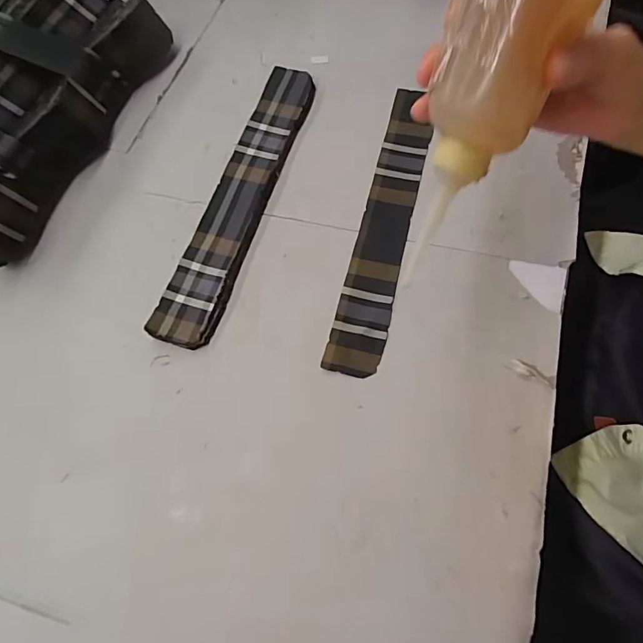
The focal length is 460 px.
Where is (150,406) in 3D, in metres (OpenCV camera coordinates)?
(-0.120, 0.058, 0.356)

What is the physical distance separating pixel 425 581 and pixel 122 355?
0.259 metres

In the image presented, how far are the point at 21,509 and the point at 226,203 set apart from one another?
9.98 inches

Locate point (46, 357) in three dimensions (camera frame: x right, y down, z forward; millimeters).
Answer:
(-206, 24, 384)

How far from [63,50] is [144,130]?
0.085 m

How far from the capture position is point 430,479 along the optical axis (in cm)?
31.1

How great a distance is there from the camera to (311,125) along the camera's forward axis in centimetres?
40.1

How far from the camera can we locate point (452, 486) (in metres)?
0.307

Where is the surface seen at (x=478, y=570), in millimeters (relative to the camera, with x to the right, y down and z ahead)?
(97, 150, 292)

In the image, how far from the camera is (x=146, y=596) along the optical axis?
1.071 feet

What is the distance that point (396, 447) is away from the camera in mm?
318

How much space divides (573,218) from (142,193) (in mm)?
360

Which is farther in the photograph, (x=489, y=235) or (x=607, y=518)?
(x=607, y=518)

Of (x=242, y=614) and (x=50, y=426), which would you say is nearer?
(x=242, y=614)

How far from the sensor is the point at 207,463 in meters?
0.341

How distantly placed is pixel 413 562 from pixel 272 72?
412 mm

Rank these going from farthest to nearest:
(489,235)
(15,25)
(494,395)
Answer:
(15,25) → (489,235) → (494,395)

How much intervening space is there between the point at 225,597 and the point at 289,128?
0.351 metres

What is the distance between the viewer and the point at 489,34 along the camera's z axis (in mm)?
191

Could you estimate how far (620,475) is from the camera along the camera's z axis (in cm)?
37.1

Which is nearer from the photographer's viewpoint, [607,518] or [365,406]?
[365,406]

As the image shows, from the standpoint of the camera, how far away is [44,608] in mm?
332

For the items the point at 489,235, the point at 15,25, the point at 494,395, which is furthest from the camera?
the point at 15,25
